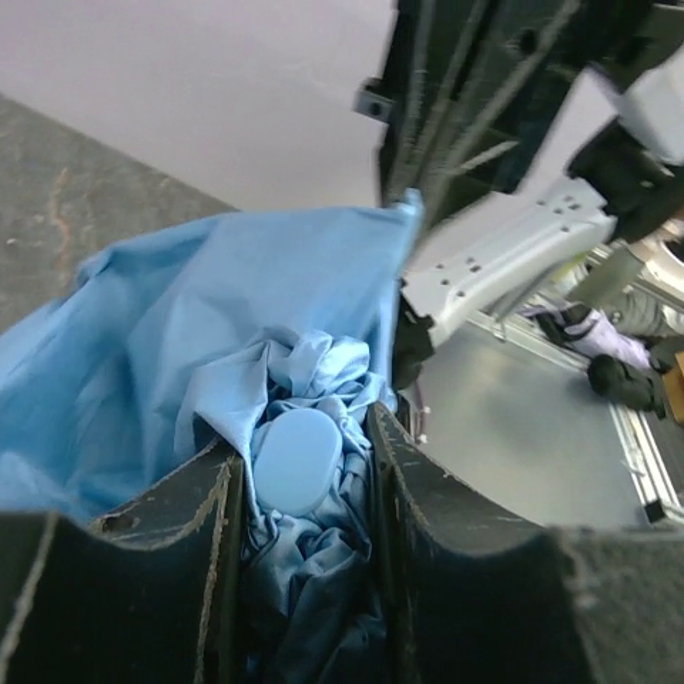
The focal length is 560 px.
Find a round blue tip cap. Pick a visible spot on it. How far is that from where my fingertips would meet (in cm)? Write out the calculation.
Where the fingertips would meet: at (313, 417), depth ≈ 14.9 cm
Round blue tip cap: at (298, 456), depth ≈ 10.5 cm
Forward = object depth − fingertip depth = 10.5 − 14.9 = -4.4 cm
Right of the fingertips ≈ -0.2 cm
Down from the fingertips ≈ 0.2 cm
Straight-line distance = √(forward² + right² + down²) = √((-4.4)² + (-0.2)² + 0.2²) = 4.4 cm
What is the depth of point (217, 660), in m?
0.07
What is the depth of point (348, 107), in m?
0.70
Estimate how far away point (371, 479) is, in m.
0.10
